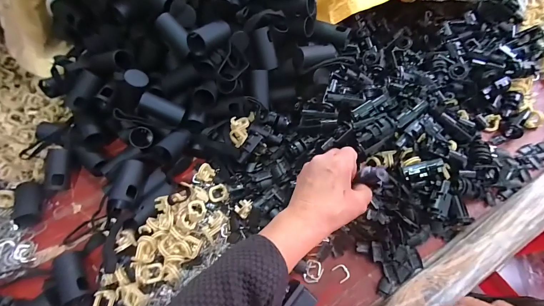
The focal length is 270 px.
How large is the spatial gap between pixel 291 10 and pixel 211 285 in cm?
38.6

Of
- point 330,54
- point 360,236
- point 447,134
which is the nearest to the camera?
point 360,236

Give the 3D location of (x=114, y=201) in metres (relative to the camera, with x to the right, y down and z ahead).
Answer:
(-0.205, 0.063, 0.351)

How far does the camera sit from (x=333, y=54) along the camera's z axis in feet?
1.403

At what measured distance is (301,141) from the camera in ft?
1.248

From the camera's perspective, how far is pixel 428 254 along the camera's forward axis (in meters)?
0.338

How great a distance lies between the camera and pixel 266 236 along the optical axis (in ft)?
0.789

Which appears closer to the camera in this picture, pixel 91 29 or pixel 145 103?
pixel 145 103

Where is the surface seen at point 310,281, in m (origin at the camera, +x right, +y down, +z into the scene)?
(0.046, 0.157, 0.330)

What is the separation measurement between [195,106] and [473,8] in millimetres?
545

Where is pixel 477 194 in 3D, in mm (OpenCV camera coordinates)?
(266, 54, 351)

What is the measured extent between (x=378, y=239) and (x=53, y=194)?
467 millimetres

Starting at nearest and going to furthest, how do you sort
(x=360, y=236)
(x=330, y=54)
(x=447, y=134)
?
(x=360, y=236) → (x=447, y=134) → (x=330, y=54)

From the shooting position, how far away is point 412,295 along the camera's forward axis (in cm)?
30.5

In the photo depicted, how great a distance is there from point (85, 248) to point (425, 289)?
1.391 feet

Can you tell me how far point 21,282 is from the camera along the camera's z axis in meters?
0.349

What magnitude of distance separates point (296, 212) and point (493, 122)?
1.243 ft

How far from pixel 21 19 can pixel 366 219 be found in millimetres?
598

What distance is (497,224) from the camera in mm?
339

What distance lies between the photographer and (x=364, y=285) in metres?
0.326

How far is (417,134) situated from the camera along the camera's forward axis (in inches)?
14.33

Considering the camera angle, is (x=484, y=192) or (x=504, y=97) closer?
(x=484, y=192)

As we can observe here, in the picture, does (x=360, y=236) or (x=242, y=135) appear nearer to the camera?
(x=360, y=236)
